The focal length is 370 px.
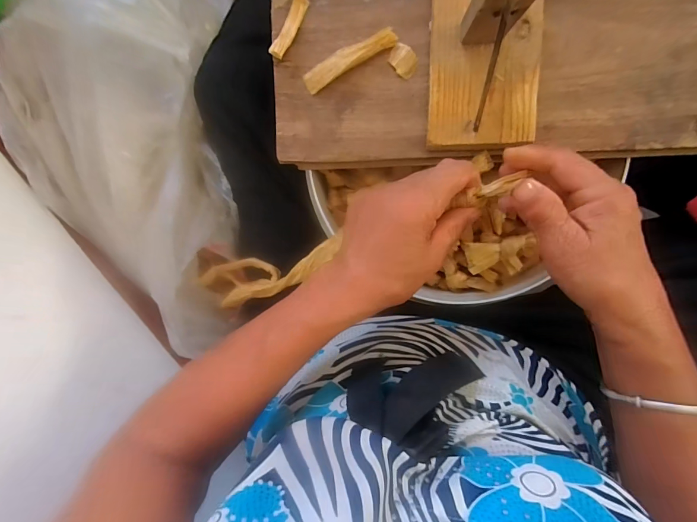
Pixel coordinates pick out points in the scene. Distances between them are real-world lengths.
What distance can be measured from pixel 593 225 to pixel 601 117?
15.0 cm

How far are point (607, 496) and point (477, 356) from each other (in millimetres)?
118

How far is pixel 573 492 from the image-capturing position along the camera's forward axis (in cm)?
19.6

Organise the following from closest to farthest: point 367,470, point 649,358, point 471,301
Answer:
point 367,470, point 649,358, point 471,301

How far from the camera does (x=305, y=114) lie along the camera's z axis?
1.137 feet

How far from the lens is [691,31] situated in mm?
299

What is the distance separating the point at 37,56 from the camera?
455mm

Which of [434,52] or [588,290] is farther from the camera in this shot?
[434,52]

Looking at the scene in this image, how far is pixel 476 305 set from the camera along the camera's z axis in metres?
0.37

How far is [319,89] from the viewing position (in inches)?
13.40

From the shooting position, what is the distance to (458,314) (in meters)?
0.38

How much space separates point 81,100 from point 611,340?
1.829 ft

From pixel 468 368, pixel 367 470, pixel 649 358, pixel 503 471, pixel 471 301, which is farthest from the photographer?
pixel 471 301

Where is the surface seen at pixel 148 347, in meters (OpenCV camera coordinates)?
(-0.259, 0.113, 0.473)

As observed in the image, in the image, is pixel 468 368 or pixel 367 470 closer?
pixel 367 470

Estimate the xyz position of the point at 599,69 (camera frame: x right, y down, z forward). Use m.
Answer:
(0.215, -0.164, 0.313)

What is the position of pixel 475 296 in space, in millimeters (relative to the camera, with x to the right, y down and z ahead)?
(130, 36, 376)

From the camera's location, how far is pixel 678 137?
311mm

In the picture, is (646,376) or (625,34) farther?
(625,34)

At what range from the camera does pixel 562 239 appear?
0.763ft

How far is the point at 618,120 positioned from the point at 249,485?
39.2cm

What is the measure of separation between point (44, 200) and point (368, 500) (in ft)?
1.93

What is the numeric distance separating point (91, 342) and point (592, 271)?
0.50m
